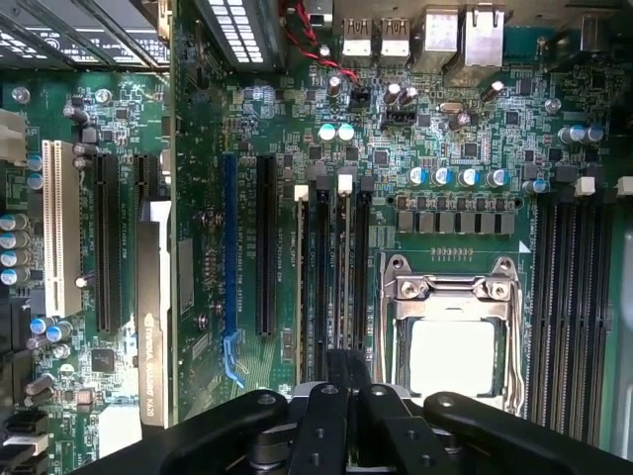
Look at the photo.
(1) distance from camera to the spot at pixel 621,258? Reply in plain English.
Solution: 202 millimeters, roughly.
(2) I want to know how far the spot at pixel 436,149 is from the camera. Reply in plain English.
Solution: 198 millimeters or so.
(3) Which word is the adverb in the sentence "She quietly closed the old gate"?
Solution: Quietly
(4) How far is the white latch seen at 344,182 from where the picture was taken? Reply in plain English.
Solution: Its depth is about 181 millimeters.
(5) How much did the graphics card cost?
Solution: I can't tell the price of the graphics card from a photo.
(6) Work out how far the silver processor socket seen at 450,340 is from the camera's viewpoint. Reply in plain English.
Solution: Estimated at 198 millimeters.
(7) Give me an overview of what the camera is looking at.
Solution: The camera looks down on green circuit boards inside computer hardware, with memory slots, expansion slots and a square processor in a metal frame. A graphics card stands upright toward the left, and metal ports line the top. A black gripper reaches in from the bottom edge.
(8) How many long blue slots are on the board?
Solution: There is one long blue slot.
